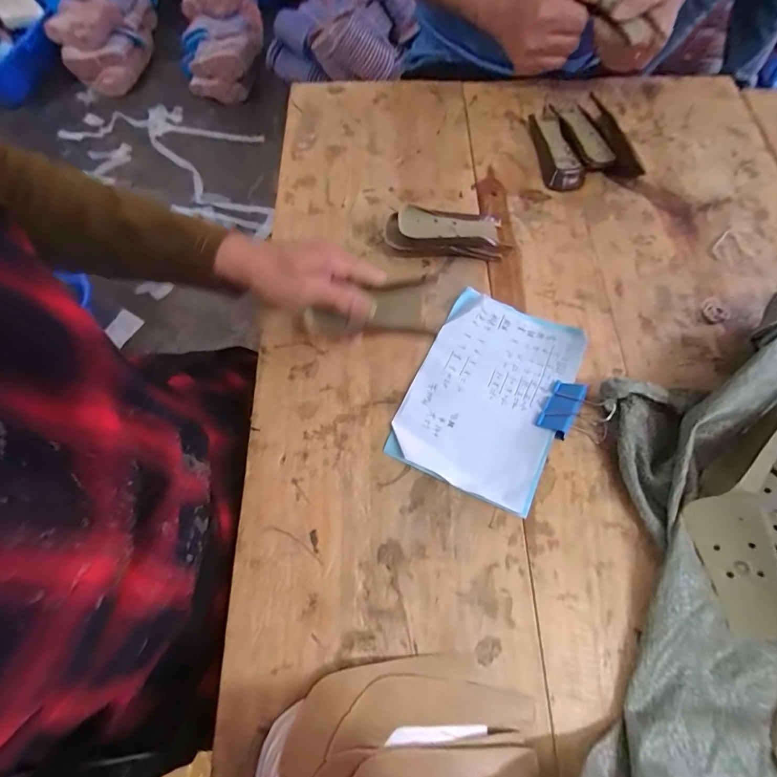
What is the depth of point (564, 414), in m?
0.34
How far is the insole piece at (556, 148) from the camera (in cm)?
47.6
